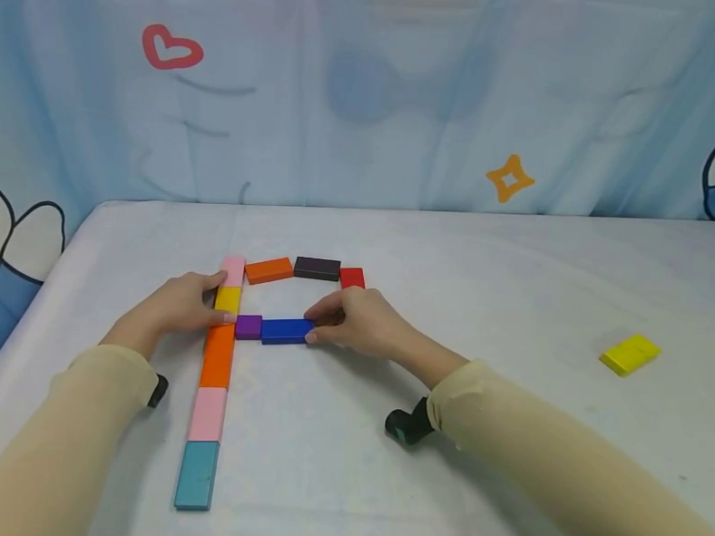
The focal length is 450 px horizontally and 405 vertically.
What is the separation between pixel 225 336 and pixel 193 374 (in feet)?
0.19

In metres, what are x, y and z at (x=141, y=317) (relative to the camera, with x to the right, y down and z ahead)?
(-0.204, 0.052, 0.400)

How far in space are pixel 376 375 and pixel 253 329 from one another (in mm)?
152

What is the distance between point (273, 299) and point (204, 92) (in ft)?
1.02

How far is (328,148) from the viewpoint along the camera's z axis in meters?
0.62

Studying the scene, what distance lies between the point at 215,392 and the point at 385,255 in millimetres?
299

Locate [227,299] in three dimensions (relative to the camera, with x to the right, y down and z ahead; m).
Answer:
(-0.165, 0.045, 0.548)

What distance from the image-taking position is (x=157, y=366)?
18.96 inches

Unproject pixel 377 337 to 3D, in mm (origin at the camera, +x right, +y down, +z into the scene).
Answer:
(18, 75, 440)

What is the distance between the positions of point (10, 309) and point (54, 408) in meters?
0.29

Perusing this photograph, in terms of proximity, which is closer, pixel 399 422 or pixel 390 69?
pixel 399 422

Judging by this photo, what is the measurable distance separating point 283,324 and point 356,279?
11.9 centimetres

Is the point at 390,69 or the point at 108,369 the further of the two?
the point at 390,69

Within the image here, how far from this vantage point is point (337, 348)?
51.1cm

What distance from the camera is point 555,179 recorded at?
2.249ft

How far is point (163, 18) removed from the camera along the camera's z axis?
46.8cm

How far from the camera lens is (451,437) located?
1.327 feet

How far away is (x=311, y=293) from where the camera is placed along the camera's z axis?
1.855 feet

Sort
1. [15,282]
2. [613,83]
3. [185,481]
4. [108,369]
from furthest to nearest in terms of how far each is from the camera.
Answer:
[613,83] > [15,282] > [185,481] > [108,369]

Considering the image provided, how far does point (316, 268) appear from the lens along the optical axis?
59.9cm

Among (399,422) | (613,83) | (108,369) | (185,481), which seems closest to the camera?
(108,369)

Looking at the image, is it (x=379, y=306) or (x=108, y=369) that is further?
(x=379, y=306)

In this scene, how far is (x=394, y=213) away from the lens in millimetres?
700
